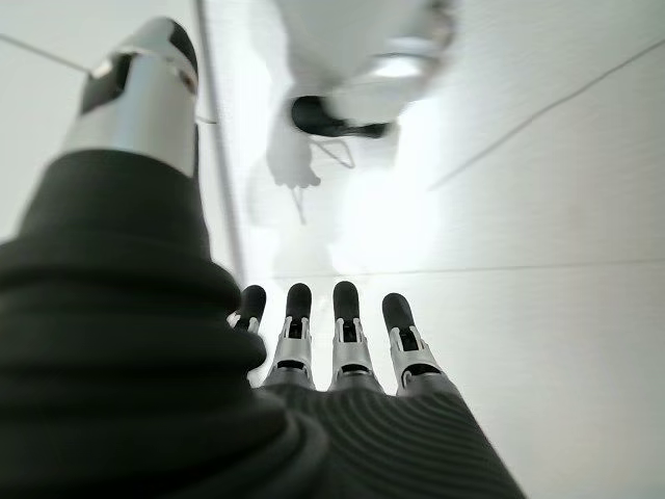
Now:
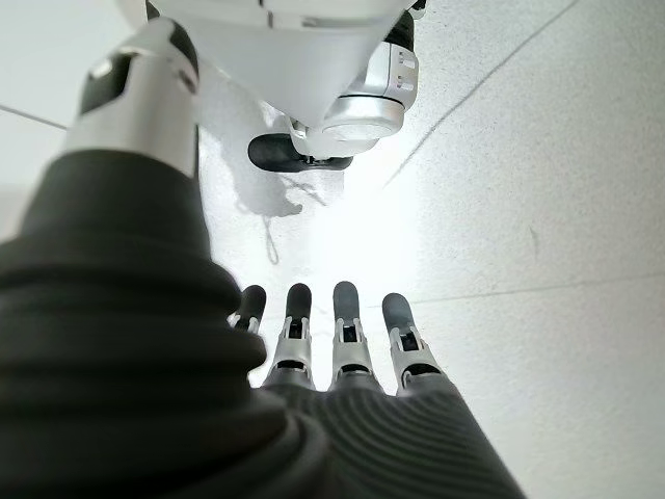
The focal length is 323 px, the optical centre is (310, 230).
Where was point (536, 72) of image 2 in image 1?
[598, 36]
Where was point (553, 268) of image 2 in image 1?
[593, 244]
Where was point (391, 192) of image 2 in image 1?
[431, 162]
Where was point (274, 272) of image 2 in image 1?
[313, 236]
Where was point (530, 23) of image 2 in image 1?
out of view
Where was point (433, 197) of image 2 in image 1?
[475, 167]
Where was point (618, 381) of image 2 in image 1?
[647, 357]
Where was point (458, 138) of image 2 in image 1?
[507, 107]
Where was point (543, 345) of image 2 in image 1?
[574, 318]
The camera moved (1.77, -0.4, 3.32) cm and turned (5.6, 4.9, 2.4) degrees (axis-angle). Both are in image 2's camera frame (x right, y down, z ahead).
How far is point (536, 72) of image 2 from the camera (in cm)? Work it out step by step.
Same point in image 1: (598, 36)
Lens distortion: too large to triangulate
Estimated depth ≈ 57.8 cm
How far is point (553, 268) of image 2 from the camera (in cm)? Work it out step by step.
Same point in image 1: (593, 244)
Lens distortion: too large to triangulate
Estimated depth ≈ 60.7 cm
